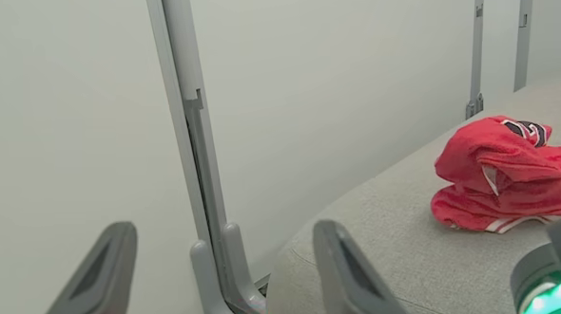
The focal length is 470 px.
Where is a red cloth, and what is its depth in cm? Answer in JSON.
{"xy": [514, 175], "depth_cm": 43.5}
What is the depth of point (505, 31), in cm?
141.3
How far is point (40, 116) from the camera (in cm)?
60.6
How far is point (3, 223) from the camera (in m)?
0.602
